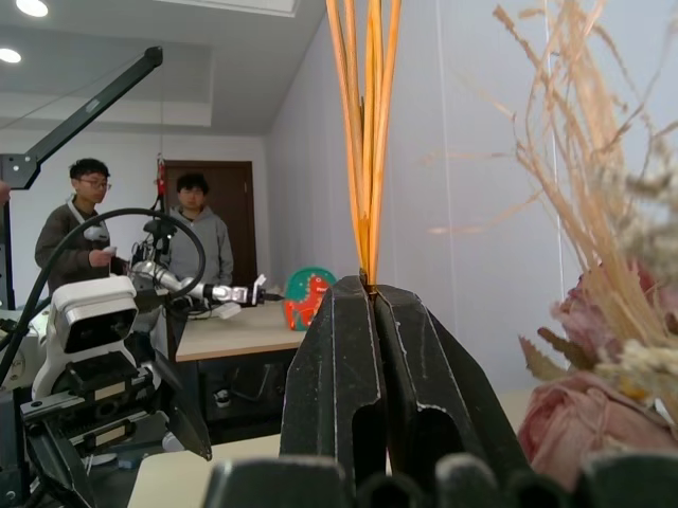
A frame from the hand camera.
Relative to the camera, the spot at pixel column 103, row 382 sits at a depth of 10.3 in.
The estimated depth of the spot at pixel column 27, row 328 from the camera is 9.9 in.
The distance from the camera to the spot at pixel column 52, row 361 is 9.8 in.
Taking depth into account, the spot at pixel column 27, row 328 and the spot at pixel column 184, row 440 are 4.7 in apart.
From the viewpoint of this photo, the spot at pixel column 367, row 318 is 2.9 in away.
